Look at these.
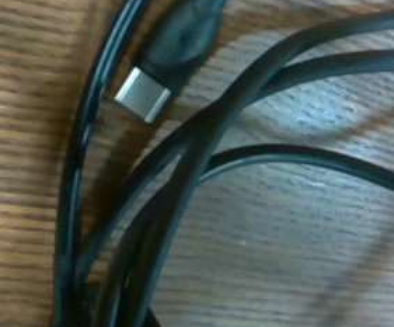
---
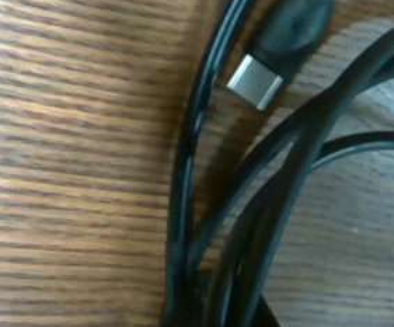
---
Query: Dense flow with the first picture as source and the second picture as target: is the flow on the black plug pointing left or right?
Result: right
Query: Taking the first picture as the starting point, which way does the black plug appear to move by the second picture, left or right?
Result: right
